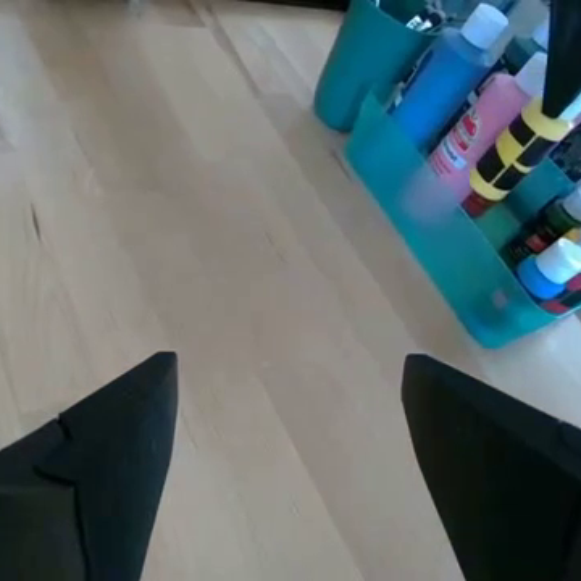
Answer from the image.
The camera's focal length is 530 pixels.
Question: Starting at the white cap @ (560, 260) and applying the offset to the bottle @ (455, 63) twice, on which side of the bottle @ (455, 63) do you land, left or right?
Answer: left

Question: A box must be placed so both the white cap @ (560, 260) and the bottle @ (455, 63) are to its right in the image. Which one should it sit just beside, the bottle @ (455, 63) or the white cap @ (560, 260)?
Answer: the bottle

